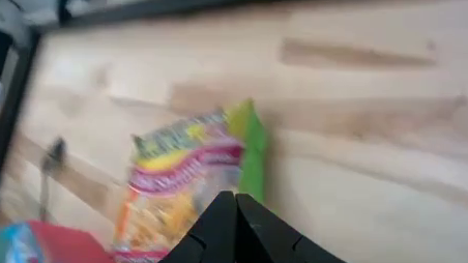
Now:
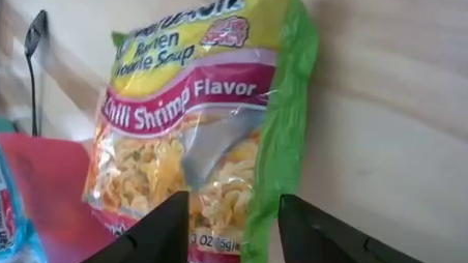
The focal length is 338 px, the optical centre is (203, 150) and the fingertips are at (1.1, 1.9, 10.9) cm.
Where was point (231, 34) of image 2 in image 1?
[219, 130]
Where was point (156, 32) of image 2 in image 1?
[170, 131]
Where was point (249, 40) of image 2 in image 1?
[229, 133]
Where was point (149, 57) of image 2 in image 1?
[166, 145]
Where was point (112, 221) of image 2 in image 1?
[139, 257]
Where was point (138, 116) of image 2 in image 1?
[160, 182]
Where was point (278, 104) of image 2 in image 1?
[247, 166]
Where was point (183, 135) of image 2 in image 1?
[193, 186]
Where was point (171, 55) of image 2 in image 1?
[182, 143]
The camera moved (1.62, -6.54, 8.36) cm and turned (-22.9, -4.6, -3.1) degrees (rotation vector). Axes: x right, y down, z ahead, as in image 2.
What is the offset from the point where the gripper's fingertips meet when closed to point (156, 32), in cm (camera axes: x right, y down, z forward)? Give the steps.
Same point in image 1: (170, 131)
Lens distortion: small
With the camera's turn undone = (170, 131) rotated by (22.9, 4.6, 3.1) degrees = (201, -17)
Parallax in y = -17 − 32 = -49 px
Pixels from centre = -17 − 150 = -167 px
Depth = (focal length × move down − pixels from centre × move ahead) ÷ parallax = (338 × (-6.54) − (-167) × 8.36) ÷ (-49) = (-2210.52 − (-1396.12)) ÷ (-49) = -814.4 ÷ (-49) = 16.6 cm
Right of the camera = (x − centre x) × depth ÷ focal length = (156 − 203) × 16.6 ÷ 338 = -2.3 cm
Down from the camera = (y − centre y) × depth ÷ focal length = (32 − 150) × 16.6 ÷ 338 = -5.8 cm
From the fingertips = (right, down, depth) − fingertips = (-2.3, -5.8, 16.6) − (1.1, 1.9, 10.9) = (-3.4, -7.7, 5.7) cm
If I closed now, would that point be between the fingertips? no
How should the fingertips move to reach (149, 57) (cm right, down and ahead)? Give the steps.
Same point in image 1: (166, 145)
Lens distortion: small
With the camera's turn undone = (166, 145) rotated by (22.9, 4.6, 3.1) degrees = (196, 0)
Parallax in y = 0 − 57 = -57 px
Pixels from centre = 0 − 150 = -150 px
Depth = (focal length × move down − pixels from centre × move ahead) ÷ parallax = (338 × (-6.54) − (-150) × 8.36) ÷ (-57) = (-2210.52 − (-1254)) ÷ (-57) = -956.52 ÷ (-57) = 16.8 cm
Right of the camera = (x − centre x) × depth ÷ focal length = (149 − 203) × 16.8 ÷ 338 = -2.7 cm
Down from the camera = (y − centre y) × depth ÷ focal length = (57 − 150) × 16.8 ÷ 338 = -4.6 cm
From the fingertips = (right, down, depth) − fingertips = (-2.7, -4.6, 16.8) − (1.1, 1.9, 10.9) = (-3.8, -6.5, 5.9) cm
If I closed now, would that point be between the fingertips? no
